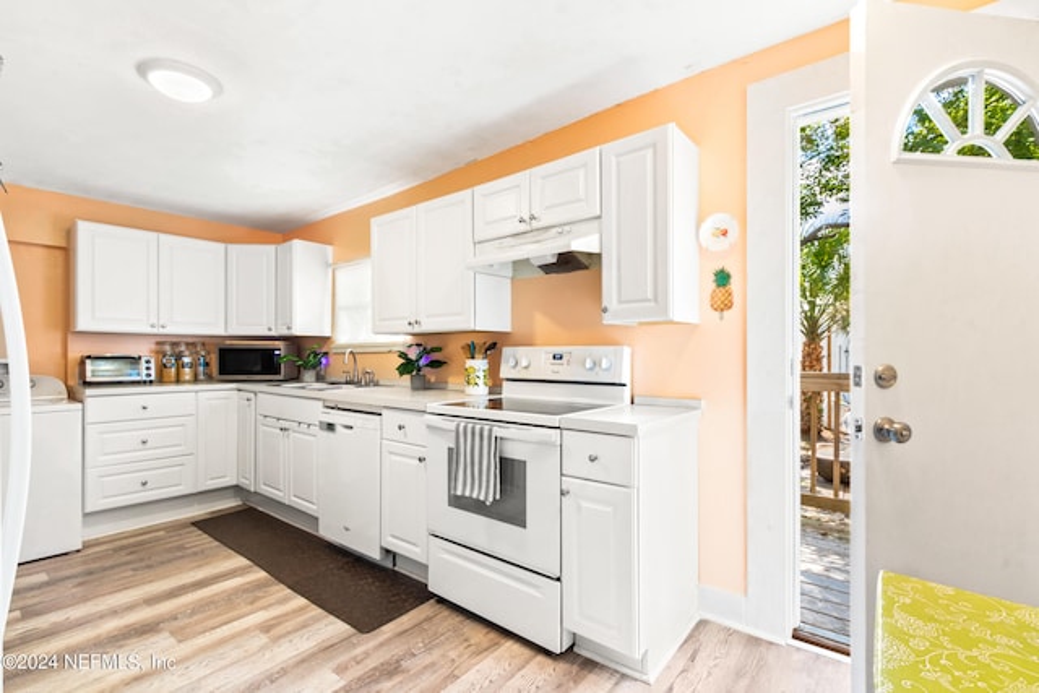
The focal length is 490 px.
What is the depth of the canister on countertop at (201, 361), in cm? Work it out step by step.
Opposite edges: (201, 342), (203, 380)
True span ≈ 34.6 cm
Span in pixels = √((203 - 201)² + (380 - 342)²) = 38 px
Depth = focal length · true span / span in pixels = 490 · 34.6 / 38 = 446.2 cm
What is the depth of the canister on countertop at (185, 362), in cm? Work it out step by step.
Opposite edges: (185, 342), (186, 382)
True span ≈ 34.9 cm
Span in pixels = √((186 - 185)² + (382 - 342)²) = 40 px
Depth = focal length · true span / span in pixels = 490 · 34.9 / 40 = 427.5 cm
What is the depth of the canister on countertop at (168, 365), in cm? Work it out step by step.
Opposite edges: (168, 341), (168, 383)
True span ≈ 35.2 cm
Span in pixels = 383 - 341 = 42 px
Depth = focal length · true span / span in pixels = 490 · 35.2 / 42 = 410.7 cm
